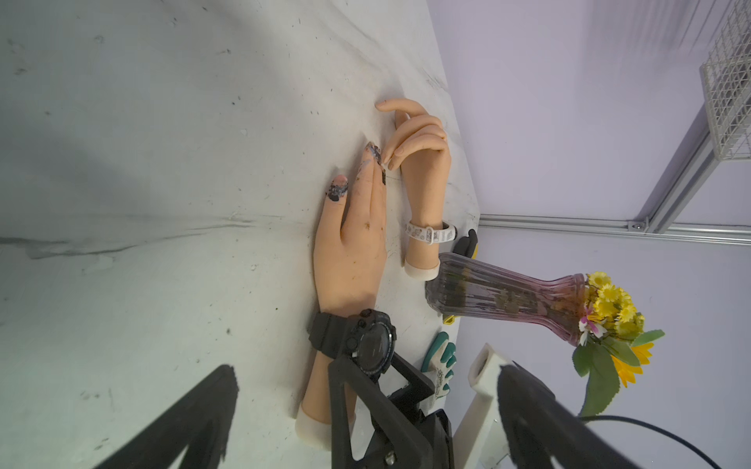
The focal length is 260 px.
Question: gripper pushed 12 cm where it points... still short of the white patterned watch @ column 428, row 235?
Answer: Yes.

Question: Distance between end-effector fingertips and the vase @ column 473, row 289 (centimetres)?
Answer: 38.9 cm.

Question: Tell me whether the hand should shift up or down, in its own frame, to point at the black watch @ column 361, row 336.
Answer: Down.

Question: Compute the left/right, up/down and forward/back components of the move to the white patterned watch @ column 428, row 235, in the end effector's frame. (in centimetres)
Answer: Right 7.2 cm, down 6.1 cm, forward 22.1 cm.

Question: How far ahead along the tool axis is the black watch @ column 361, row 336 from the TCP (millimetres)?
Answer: 87 mm.

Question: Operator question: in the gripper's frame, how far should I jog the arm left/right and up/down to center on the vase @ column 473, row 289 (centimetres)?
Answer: Right 17.4 cm, down 19.2 cm.

